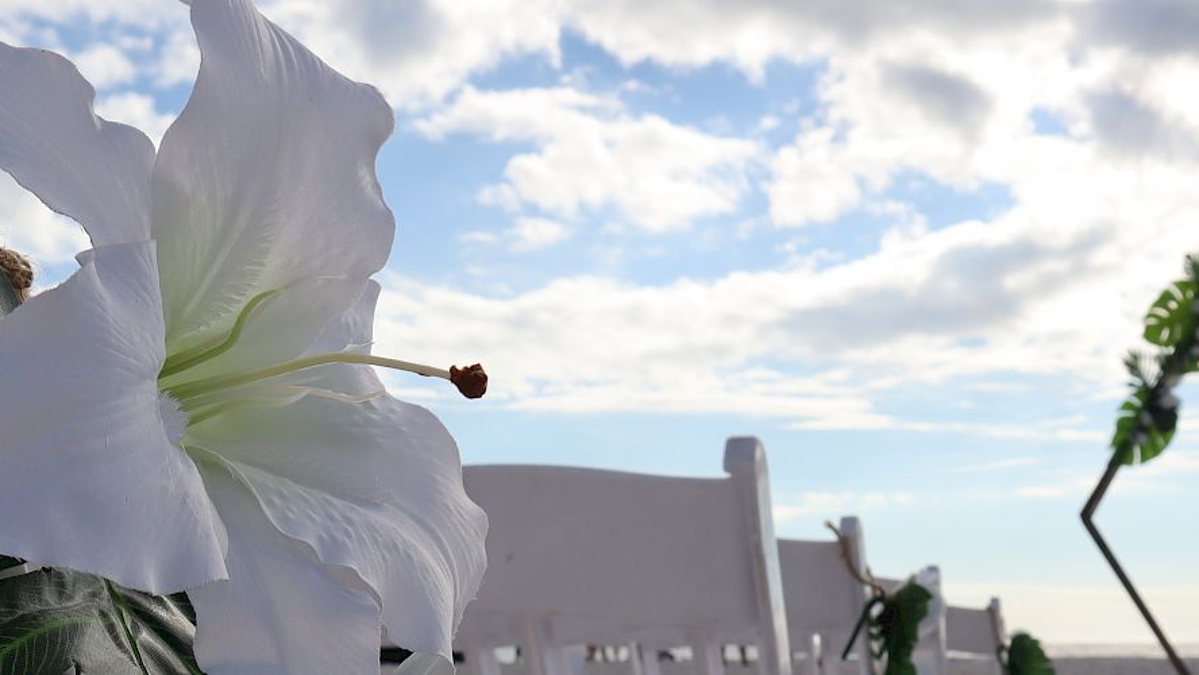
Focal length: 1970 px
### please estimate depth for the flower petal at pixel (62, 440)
about 42.1 centimeters

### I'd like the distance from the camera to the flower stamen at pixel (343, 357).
about 53.9 centimeters

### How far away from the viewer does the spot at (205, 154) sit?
about 54.0 centimeters

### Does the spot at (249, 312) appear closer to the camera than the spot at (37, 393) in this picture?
no

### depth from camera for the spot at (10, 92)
about 50.4 centimeters

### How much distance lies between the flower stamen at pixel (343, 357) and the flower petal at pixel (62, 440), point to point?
about 13.0 centimeters

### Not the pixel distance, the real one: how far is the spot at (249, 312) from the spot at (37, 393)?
about 15.4 centimeters

